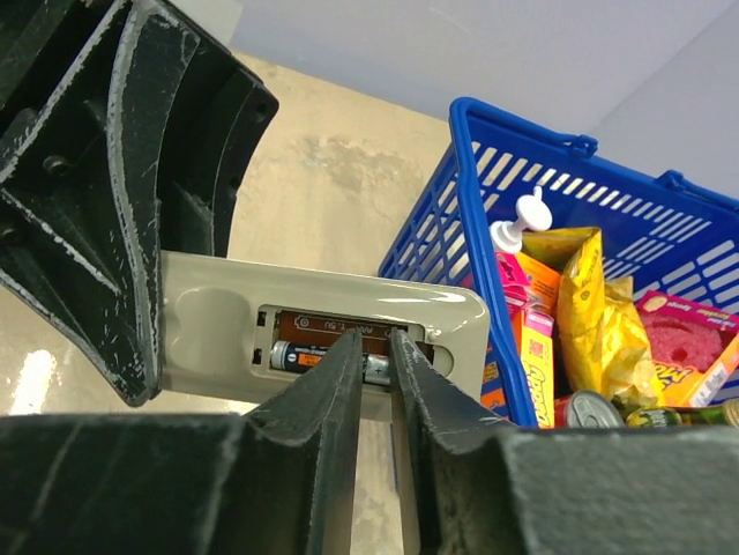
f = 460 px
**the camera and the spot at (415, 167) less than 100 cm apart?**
yes

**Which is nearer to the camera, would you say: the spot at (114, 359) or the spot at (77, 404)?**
the spot at (114, 359)

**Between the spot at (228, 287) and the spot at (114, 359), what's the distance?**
4.2 cm

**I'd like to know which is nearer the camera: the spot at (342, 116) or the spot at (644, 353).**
the spot at (644, 353)

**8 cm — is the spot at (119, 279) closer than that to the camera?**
no

